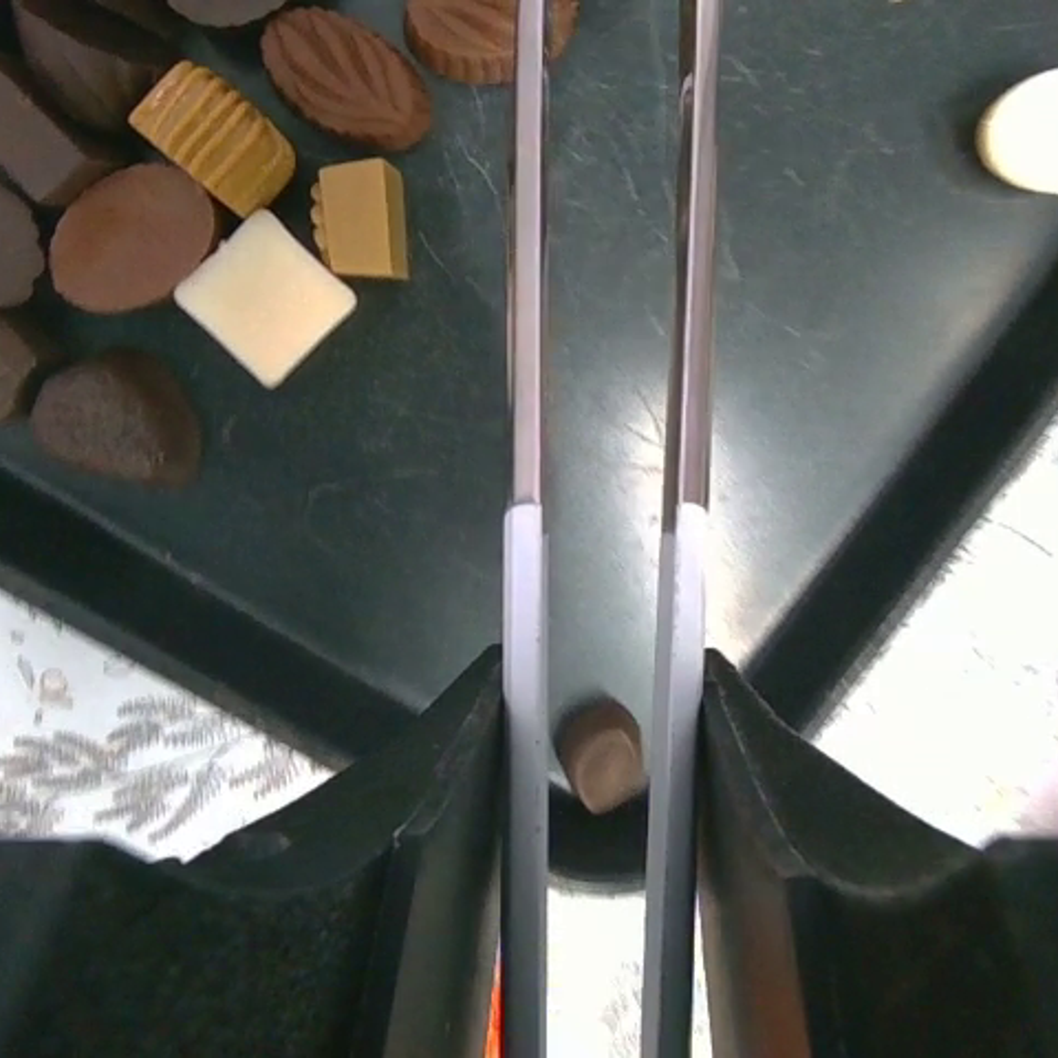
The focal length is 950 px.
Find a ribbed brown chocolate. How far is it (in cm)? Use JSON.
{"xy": [344, 78], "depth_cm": 19.2}
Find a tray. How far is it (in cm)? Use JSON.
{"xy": [929, 292], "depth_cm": 23.4}
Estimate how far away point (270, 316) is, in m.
0.199
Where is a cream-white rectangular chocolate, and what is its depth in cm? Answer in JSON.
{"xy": [261, 296], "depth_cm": 19.8}
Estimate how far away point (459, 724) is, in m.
0.107
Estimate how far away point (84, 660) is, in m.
0.230
